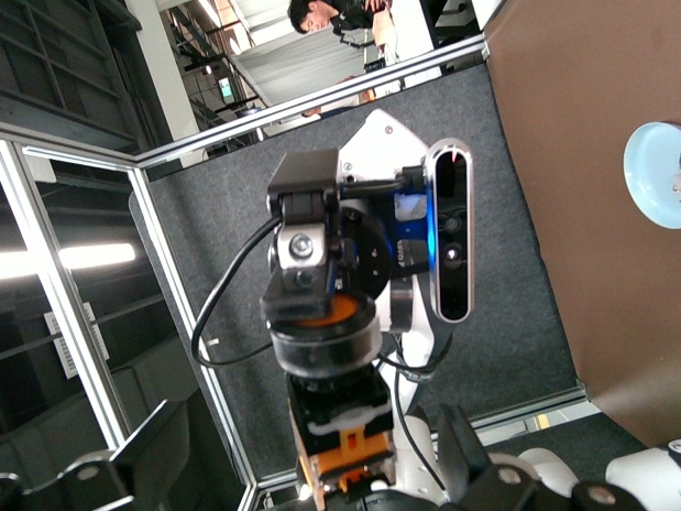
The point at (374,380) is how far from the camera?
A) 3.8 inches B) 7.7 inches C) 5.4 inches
C) 5.4 inches

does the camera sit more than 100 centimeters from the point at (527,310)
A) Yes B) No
A) Yes

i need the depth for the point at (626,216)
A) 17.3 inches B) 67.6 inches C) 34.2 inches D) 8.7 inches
C) 34.2 inches

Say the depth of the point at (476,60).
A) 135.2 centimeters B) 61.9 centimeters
A) 135.2 centimeters

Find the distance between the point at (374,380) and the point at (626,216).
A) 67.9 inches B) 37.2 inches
B) 37.2 inches

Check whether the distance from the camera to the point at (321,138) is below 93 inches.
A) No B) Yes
B) Yes

